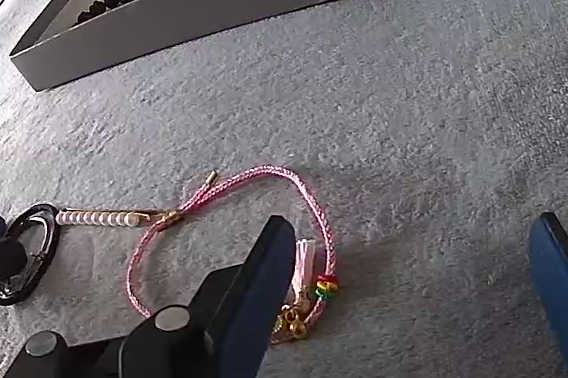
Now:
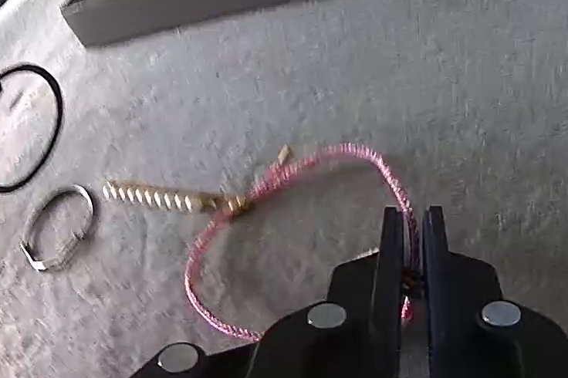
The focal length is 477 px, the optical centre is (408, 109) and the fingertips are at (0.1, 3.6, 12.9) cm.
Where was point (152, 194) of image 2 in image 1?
[96, 215]
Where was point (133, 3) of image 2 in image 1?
[75, 44]
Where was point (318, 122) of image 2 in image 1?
[236, 138]
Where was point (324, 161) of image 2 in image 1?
[240, 172]
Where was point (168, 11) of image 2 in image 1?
[107, 49]
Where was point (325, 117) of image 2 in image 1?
[242, 133]
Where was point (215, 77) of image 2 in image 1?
[149, 106]
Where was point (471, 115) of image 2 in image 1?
[367, 119]
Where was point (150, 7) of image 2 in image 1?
[91, 46]
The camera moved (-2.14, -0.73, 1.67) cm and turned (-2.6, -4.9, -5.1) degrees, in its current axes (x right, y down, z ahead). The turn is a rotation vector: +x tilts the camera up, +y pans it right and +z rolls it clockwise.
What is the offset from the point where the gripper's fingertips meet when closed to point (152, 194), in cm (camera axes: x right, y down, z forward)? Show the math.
In image 1: (96, 215)
Lens distortion: too large to triangulate
Estimated depth ~ 16.8 cm
Right of the camera ~ -10.1 cm
Down from the camera ~ 3.4 cm
Offset = (right, down, depth) - fingertips = (-10.1, 3.4, 16.8) - (0.1, 3.6, 12.9) = (-10.2, -0.2, 3.9) cm
Between the fingers? no
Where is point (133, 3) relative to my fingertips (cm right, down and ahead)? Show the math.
In image 1: (75, 44)
Lens distortion: too large to triangulate
Estimated depth ~ 24.0 cm
Right of the camera ~ -16.0 cm
Down from the camera ~ -6.2 cm
Offset = (right, down, depth) - fingertips = (-16.0, -6.2, 24.0) - (0.1, 3.6, 12.9) = (-16.1, -9.8, 11.1) cm
Between the fingers? no
